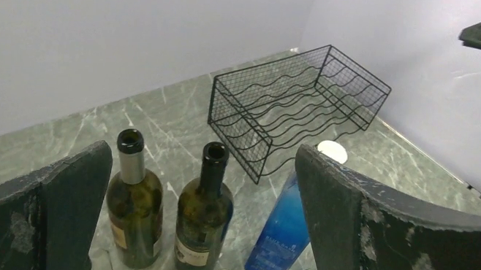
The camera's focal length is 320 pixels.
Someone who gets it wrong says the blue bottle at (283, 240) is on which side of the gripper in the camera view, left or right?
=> Left
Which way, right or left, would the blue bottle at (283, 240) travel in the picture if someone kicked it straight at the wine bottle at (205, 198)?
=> Left
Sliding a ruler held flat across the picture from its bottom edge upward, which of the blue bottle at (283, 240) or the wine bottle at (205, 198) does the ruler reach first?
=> The blue bottle
